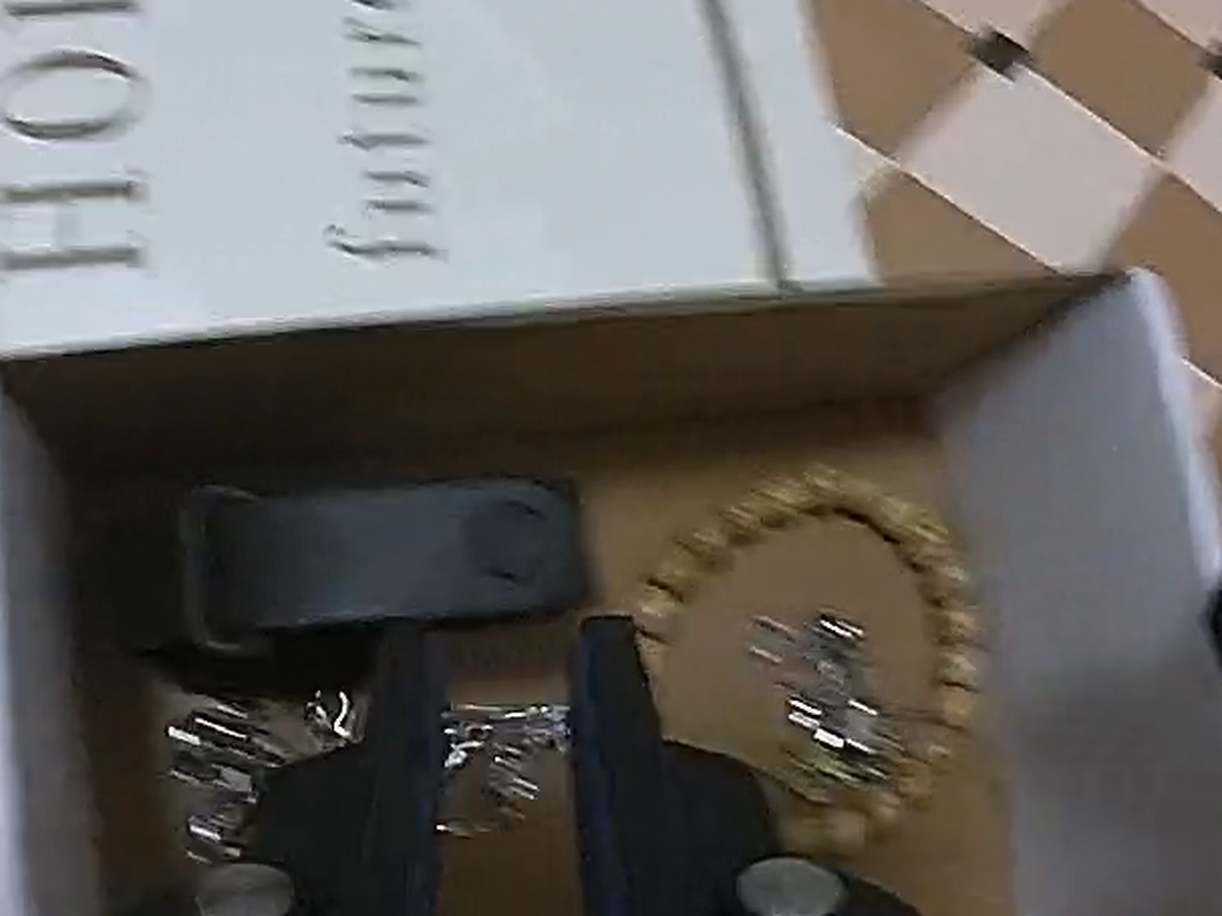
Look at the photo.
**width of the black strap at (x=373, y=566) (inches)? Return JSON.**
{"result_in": 0.7}

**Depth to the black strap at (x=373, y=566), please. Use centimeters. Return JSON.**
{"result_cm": 16.1}

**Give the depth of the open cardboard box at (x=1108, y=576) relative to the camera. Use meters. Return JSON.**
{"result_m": 0.189}

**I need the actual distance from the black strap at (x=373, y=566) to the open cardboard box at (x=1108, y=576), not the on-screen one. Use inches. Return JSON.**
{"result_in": 4.9}

